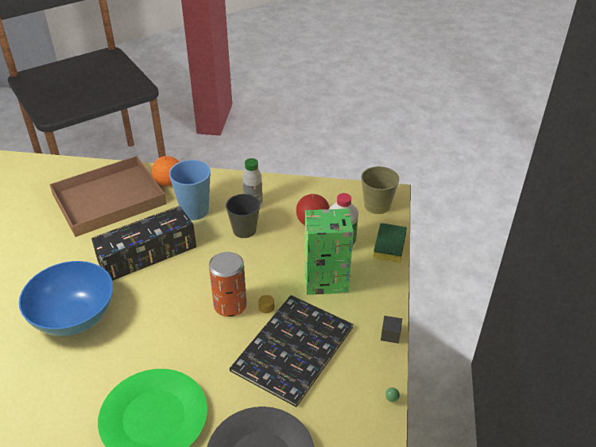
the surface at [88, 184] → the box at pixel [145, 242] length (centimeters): 34
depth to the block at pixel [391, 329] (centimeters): 126
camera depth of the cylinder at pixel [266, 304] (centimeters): 132
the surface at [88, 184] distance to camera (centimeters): 163
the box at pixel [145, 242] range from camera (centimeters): 138
